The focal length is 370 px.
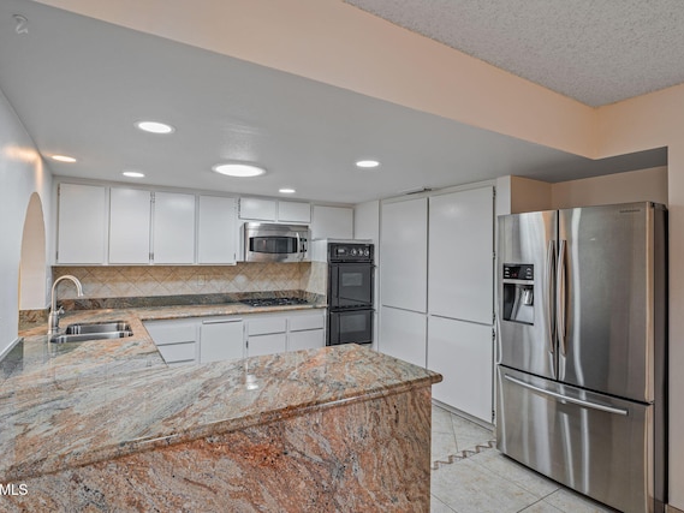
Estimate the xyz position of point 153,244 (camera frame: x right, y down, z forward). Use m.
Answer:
(-1.89, -0.12, 3.60)

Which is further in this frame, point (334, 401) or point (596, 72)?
point (596, 72)

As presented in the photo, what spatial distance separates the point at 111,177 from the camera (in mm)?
3206

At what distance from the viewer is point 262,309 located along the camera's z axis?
3876 millimetres

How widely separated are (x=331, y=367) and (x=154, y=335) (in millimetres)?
2462

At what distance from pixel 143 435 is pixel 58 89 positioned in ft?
4.61

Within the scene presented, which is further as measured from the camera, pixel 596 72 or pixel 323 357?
pixel 596 72

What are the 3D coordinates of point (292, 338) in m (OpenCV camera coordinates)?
(-0.55, 0.91, 4.07)

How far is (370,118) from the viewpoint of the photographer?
1745mm

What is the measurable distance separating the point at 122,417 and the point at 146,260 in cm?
290

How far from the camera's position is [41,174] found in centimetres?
250

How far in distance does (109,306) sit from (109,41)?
3209 millimetres

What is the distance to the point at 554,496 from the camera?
233cm

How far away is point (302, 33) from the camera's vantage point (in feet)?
4.38

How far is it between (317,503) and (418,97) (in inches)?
63.0

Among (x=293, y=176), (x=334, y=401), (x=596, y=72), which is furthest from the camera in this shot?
(x=293, y=176)

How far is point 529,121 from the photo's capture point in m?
2.09

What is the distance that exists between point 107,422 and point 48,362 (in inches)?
42.5

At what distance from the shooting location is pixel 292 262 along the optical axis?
4.54 m

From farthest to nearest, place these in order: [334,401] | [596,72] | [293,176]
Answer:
1. [293,176]
2. [596,72]
3. [334,401]

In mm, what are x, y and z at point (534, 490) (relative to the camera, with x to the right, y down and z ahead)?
(1208, 1479, 2386)

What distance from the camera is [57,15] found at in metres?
0.97

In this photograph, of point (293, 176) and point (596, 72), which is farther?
point (293, 176)
